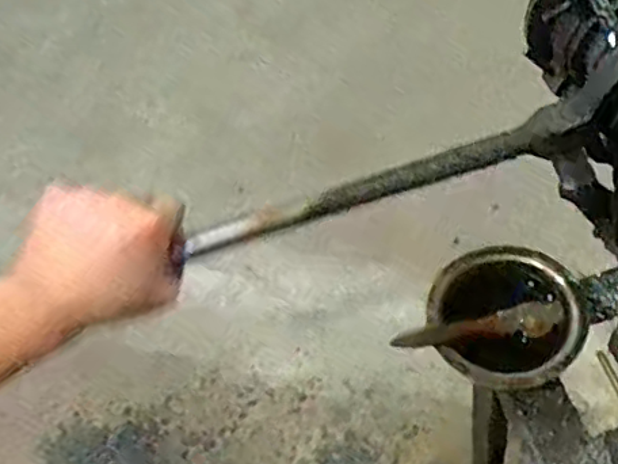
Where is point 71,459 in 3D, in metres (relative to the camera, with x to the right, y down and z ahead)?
(-0.427, 0.423, 1.491)

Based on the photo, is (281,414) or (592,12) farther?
(281,414)

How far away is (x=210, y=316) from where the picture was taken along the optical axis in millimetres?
1572

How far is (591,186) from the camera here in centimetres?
49.6

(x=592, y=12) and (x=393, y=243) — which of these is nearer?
(x=592, y=12)

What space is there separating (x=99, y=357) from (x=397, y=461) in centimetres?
58.7

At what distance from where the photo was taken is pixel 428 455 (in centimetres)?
139.7

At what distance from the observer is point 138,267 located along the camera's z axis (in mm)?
500

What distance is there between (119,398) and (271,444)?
308 mm

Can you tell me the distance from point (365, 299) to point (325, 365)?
161 millimetres

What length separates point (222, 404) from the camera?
148.2 centimetres

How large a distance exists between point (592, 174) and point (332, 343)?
3.503 ft

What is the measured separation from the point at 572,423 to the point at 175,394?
3.405 ft

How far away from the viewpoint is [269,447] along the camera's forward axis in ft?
4.67

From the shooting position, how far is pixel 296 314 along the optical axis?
1.57 metres

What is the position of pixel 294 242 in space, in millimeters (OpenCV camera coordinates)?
(-21, 22, 1627)

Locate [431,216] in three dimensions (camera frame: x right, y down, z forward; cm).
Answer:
(25.9, -3.5, 158.4)

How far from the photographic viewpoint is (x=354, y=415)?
141.0 cm

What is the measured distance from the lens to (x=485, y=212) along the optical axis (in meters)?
1.66

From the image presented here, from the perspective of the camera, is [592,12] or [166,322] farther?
[166,322]

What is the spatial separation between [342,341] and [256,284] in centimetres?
21.8
